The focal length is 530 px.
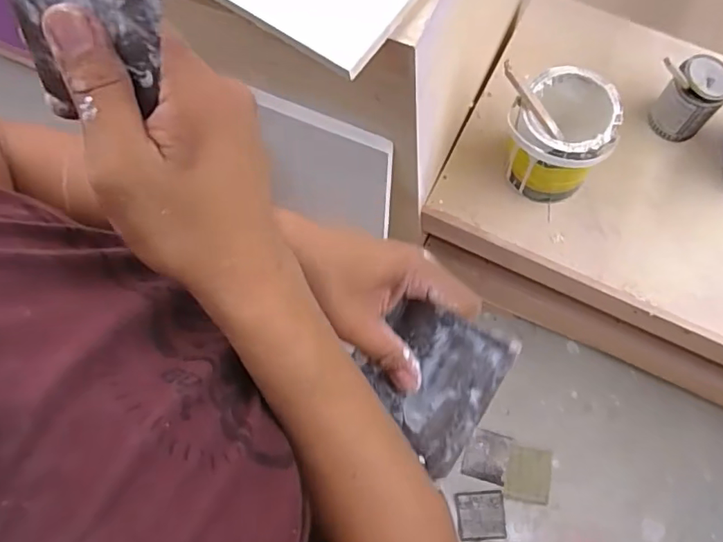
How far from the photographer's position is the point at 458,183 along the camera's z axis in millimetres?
1071

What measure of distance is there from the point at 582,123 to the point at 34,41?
3.090 feet

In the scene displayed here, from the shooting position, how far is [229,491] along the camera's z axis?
22.0 centimetres

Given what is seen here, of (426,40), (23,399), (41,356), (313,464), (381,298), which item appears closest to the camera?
(23,399)

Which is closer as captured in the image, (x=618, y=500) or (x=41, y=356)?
(x=41, y=356)

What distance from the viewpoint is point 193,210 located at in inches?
9.00

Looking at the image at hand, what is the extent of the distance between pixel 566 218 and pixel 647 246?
160mm

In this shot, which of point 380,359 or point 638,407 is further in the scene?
point 638,407

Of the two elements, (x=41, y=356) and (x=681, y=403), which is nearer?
(x=41, y=356)

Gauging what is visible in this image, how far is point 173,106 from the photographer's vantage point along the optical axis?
0.222 m

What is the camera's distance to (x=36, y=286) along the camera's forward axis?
0.812 feet

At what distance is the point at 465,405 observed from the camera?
330 millimetres

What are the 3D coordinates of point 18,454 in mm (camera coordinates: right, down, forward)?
(-110, 59, 182)

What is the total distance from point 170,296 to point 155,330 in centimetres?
3.1

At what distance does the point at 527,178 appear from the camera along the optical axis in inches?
37.90

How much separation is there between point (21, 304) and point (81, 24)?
0.115 m

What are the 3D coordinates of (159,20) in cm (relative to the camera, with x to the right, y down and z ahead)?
(-7.3, -9.1, 20.1)

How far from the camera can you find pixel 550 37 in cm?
113.2

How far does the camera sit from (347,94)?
71.9 centimetres

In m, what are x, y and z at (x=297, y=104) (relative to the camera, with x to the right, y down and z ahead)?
(-0.094, -0.251, 0.816)

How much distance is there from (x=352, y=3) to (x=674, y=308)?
2.488ft

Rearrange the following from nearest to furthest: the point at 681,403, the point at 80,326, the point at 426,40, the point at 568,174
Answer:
the point at 80,326
the point at 426,40
the point at 568,174
the point at 681,403

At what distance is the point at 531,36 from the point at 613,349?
77.5 cm
